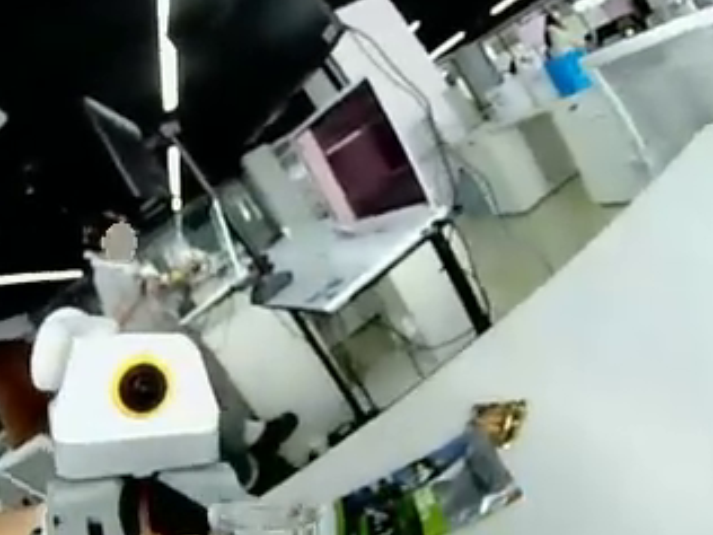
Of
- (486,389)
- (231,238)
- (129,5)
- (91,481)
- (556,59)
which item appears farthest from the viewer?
(556,59)

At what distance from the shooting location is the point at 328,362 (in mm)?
1671

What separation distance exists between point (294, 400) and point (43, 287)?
3.797 metres

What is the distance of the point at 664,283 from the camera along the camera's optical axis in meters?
0.462

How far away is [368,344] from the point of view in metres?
2.784

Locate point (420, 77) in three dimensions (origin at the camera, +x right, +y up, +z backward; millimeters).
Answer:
(629, 1699, -4047)

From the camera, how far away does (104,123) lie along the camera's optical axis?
47.91 inches

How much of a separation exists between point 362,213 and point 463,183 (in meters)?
3.118

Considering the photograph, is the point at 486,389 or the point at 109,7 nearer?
the point at 486,389

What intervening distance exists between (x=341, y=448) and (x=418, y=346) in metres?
1.727

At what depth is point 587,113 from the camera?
100.58 inches

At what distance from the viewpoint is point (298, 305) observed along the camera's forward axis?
74.1 cm

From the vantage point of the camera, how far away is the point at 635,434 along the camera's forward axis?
0.307 m

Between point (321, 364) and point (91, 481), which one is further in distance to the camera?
point (321, 364)

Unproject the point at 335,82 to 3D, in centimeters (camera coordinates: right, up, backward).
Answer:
(-2.8, 34.8, -85.1)

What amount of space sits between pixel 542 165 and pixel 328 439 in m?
2.648

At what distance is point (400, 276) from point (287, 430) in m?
0.807

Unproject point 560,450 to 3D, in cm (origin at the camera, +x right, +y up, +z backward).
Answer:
(17.0, -13.8, -34.0)

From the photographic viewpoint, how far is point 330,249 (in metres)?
0.958

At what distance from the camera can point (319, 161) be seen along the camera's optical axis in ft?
3.119

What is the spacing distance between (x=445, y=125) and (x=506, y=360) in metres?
3.714

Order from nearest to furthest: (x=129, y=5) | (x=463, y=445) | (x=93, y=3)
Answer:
(x=463, y=445) → (x=93, y=3) → (x=129, y=5)

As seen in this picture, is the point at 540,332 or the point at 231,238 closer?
the point at 540,332
